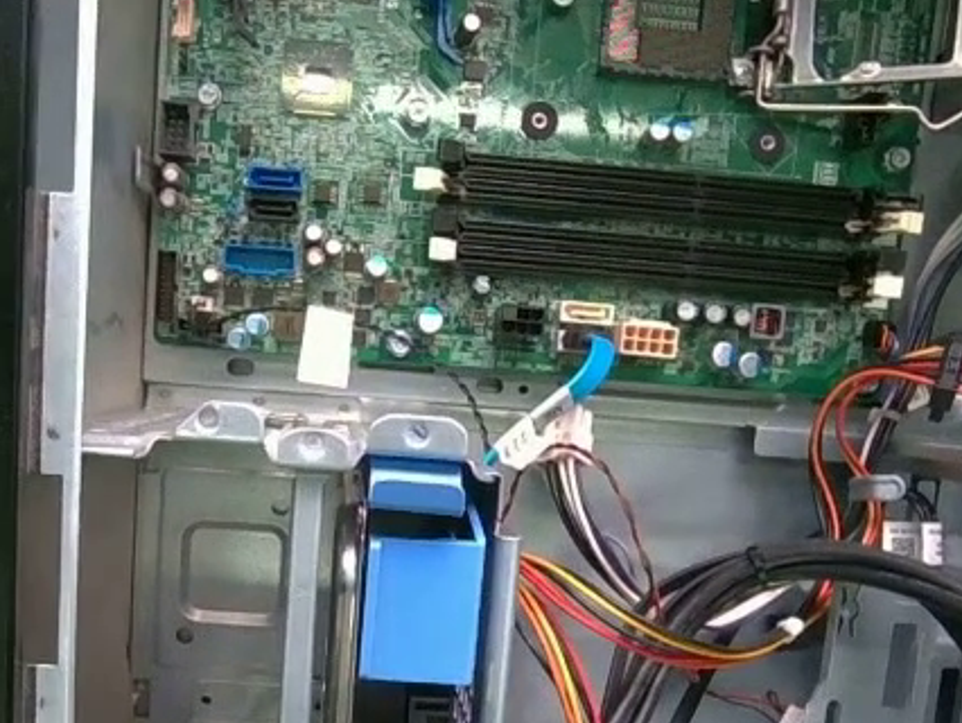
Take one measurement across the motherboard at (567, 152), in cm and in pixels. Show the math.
Real size ≈ 25.2 cm
Opposite edges: (160, 129), (911, 172)
Size in pixels = √((911 - 160)² + (172 - 129)²) = 752 px
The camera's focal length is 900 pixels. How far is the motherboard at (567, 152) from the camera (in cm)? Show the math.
Depth = focal length · real size / size in pixels = 900 · 25.2 / 752 = 30.2 cm
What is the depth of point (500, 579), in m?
0.175
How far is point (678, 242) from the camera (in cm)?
29.7
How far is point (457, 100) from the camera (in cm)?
29.5
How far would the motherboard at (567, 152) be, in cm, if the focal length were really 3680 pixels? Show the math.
Depth = focal length · real size / size in pixels = 3680 · 25.2 / 752 = 123.3 cm
